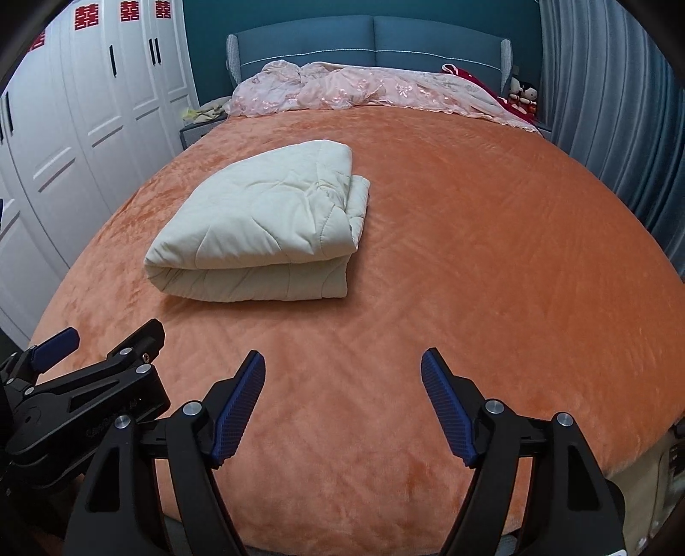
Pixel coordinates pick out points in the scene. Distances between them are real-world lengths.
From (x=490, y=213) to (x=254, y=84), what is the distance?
148.8cm

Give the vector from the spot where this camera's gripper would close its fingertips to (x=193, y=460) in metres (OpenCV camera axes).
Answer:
(-0.041, 0.009, -0.078)

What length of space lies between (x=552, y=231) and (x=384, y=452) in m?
0.492

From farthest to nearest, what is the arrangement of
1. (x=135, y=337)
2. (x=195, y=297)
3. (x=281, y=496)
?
(x=195, y=297) → (x=281, y=496) → (x=135, y=337)

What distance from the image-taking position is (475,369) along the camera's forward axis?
0.238m

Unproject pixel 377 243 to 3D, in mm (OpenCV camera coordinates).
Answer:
(47, -64, 372)

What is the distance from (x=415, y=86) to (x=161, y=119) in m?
1.631

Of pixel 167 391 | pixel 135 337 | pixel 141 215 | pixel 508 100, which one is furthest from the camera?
pixel 508 100

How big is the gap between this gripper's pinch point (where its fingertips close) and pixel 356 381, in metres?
0.124

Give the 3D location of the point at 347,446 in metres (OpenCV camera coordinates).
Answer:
(0.003, 0.136, 0.201)

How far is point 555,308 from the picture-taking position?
0.906ft

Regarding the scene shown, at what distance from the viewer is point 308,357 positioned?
0.857 feet

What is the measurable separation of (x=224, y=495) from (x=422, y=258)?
36.0 cm

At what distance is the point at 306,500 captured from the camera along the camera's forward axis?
0.556 feet

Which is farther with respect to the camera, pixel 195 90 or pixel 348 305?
pixel 195 90

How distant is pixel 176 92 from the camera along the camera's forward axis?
4.154 feet

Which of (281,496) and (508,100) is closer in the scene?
(281,496)

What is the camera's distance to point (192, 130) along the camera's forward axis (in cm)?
144.0

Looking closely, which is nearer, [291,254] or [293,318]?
[291,254]

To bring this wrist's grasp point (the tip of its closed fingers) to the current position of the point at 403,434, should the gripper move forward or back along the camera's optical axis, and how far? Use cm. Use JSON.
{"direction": "forward", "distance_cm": 7.6}

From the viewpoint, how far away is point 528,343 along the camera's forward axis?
248 mm

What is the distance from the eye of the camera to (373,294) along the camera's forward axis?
0.312 metres

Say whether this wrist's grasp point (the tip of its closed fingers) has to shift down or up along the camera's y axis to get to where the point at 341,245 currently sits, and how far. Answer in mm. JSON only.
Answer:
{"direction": "up", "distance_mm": 77}

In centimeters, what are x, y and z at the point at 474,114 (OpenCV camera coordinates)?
(68.5, -91.5, 105.3)

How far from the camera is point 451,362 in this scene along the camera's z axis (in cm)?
24.7

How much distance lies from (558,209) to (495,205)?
0.678 ft

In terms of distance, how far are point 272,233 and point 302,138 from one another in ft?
2.195
